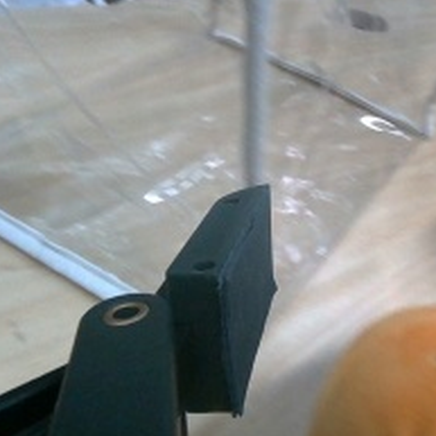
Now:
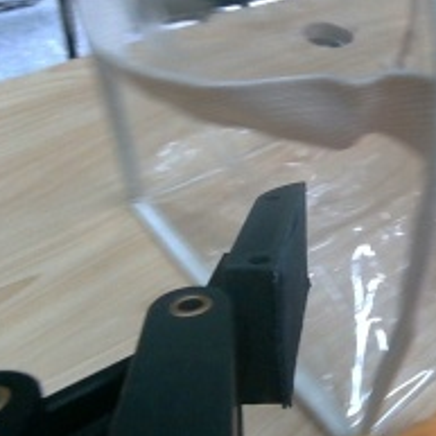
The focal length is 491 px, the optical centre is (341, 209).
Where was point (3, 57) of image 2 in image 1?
hidden
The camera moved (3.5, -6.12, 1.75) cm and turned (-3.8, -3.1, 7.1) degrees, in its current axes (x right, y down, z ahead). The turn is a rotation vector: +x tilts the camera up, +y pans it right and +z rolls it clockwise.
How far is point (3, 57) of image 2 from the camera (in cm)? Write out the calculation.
In image 1: hidden, so can't triangulate
Depth ≈ 136.6 cm
